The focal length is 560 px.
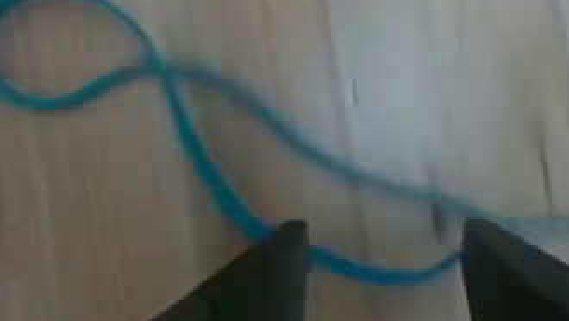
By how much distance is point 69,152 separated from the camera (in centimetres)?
10.9

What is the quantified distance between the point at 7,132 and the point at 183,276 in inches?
1.65

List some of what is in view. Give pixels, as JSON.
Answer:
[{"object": "blue band", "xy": [212, 168]}]

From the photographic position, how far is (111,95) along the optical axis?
0.360ft

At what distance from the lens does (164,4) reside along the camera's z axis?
111 millimetres

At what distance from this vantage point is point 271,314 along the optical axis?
0.074 metres

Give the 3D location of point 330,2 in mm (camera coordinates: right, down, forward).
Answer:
(10, -32, 114)

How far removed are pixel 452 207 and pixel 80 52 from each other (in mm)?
80

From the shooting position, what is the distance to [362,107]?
11.4cm

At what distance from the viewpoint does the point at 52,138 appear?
109 millimetres

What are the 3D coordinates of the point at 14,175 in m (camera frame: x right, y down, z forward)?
(-0.049, 0.003, 0.108)

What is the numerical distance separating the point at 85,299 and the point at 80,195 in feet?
0.063

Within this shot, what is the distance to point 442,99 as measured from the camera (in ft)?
0.381

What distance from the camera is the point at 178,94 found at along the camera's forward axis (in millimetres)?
111
